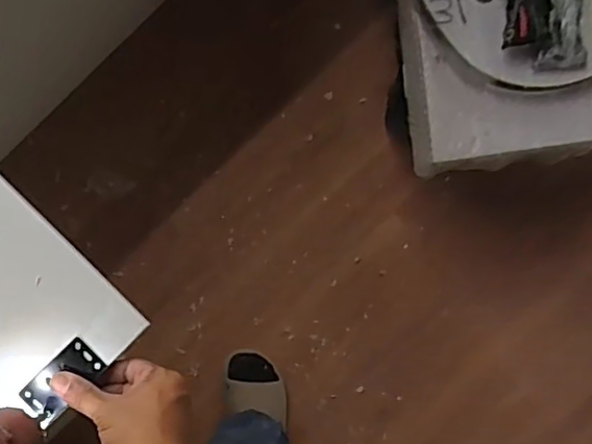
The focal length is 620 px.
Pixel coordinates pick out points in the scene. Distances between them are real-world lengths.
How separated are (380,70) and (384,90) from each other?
0.130 ft

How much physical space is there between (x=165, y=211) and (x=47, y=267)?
2.549 ft

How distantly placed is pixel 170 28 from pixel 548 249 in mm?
858

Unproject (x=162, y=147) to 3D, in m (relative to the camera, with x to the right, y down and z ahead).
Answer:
(-0.278, -0.148, 1.277)

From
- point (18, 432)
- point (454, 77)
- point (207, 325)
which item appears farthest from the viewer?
point (207, 325)

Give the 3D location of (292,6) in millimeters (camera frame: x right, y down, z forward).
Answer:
(-18, -407, 1293)

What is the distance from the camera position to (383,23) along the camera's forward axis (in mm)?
1318

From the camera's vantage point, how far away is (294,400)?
124.2 centimetres

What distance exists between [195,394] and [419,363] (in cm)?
46.0

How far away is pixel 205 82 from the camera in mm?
1274

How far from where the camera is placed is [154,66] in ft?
4.19

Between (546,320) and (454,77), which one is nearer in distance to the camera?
(454,77)

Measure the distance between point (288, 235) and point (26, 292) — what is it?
0.81 metres

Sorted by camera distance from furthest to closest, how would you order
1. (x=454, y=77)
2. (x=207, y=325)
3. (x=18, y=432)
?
(x=207, y=325) → (x=454, y=77) → (x=18, y=432)

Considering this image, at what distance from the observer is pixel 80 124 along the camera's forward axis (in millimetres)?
1273

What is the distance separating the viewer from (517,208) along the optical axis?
4.209ft

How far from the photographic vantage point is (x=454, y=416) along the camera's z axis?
1.27m

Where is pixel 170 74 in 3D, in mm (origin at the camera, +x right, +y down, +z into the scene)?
(-257, -288, 1275)

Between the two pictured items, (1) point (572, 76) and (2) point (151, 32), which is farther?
(2) point (151, 32)

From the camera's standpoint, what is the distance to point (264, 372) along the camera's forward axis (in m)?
1.23

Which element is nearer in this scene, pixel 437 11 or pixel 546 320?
pixel 437 11

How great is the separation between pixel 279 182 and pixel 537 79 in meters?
0.48

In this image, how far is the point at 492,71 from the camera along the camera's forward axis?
3.410ft
